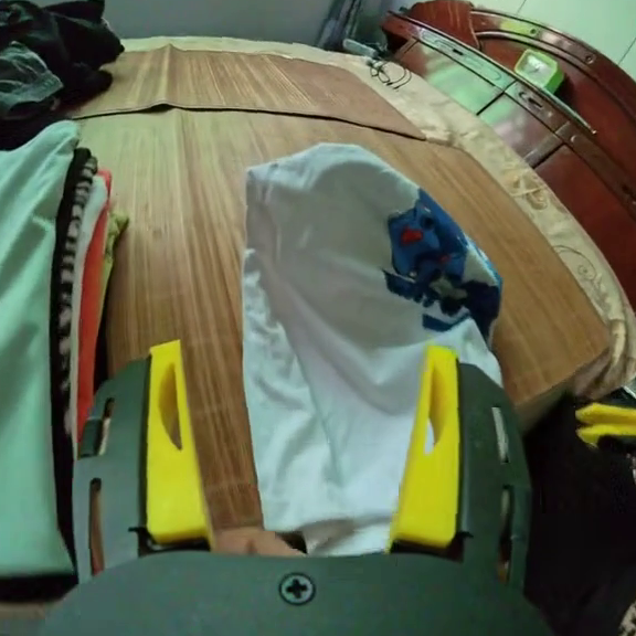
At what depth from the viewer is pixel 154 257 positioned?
1.791ft

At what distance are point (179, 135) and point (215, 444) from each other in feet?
2.903

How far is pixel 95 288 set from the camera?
38.1cm

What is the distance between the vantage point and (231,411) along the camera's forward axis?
43.3 cm

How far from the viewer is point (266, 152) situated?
0.851 meters

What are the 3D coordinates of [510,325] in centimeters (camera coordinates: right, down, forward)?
(52.5, 1.1, 75.7)

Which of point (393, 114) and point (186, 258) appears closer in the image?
point (186, 258)

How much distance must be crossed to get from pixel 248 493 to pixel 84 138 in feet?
3.469

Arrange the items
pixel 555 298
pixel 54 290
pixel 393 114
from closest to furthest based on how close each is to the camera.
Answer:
pixel 54 290 → pixel 555 298 → pixel 393 114

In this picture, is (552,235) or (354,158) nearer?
(354,158)

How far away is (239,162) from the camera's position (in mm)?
788

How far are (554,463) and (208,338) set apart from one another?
905 mm

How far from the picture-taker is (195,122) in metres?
0.867

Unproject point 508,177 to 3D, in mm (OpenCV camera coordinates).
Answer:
(1033, -777, 1424)

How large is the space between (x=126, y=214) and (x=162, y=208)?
3.28 inches

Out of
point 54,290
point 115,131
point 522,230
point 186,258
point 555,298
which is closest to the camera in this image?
point 54,290

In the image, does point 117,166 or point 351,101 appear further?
point 351,101

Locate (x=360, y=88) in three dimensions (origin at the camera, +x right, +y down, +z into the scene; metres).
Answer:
(0.270, -1.384, 1.593)

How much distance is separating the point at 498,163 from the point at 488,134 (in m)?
0.295

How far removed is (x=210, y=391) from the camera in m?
0.440

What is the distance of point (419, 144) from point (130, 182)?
4.042 feet

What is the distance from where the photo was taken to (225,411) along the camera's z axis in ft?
1.412

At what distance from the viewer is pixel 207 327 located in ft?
1.640
